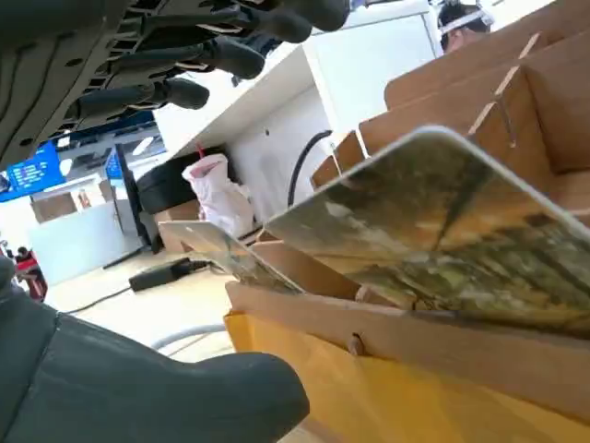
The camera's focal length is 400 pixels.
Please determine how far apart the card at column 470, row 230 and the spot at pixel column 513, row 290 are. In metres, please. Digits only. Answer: 0.018
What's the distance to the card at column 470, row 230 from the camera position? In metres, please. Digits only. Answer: 0.060
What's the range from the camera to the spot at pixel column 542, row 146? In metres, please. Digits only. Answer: 0.179
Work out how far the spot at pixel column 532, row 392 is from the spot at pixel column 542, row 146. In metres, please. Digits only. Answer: 0.136
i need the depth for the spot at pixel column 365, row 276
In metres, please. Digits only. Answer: 0.092
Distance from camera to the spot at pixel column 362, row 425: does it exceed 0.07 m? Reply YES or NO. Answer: YES
